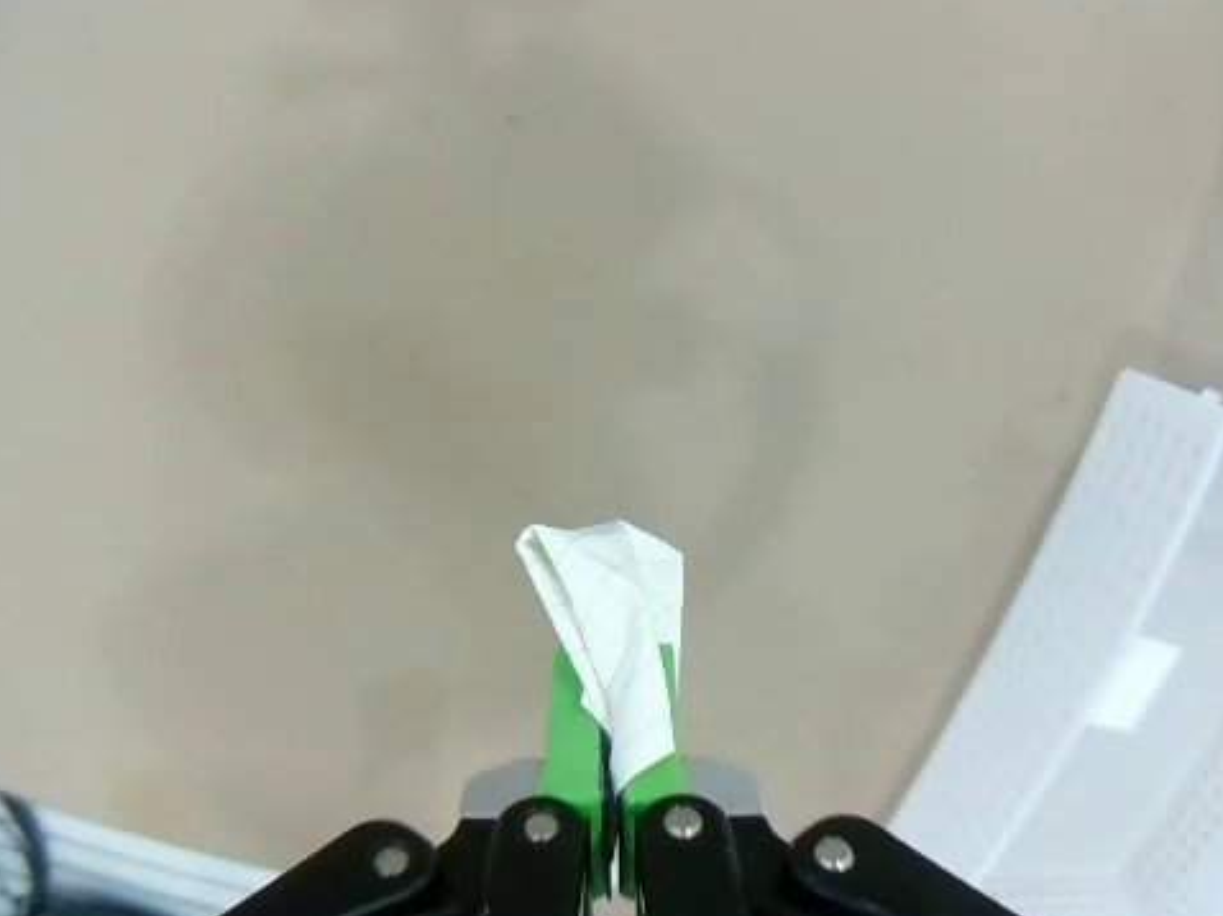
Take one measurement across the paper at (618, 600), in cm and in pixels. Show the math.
Actual size ≈ 3.3 cm
Endpoints: (589, 527), (674, 736)
Apparent size = √((674 - 589)² + (736 - 527)²) = 226 px
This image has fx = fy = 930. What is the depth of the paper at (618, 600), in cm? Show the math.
Distance from the camera = focal length · actual size / apparent size = 930 · 3.3 / 226 = 13.6 cm
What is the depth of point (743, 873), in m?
0.100
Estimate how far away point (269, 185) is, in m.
0.260
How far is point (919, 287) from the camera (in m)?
0.305
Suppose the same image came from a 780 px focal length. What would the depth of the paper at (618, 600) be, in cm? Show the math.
Distance from the camera = focal length · actual size / apparent size = 780 · 3.3 / 226 = 11.4 cm
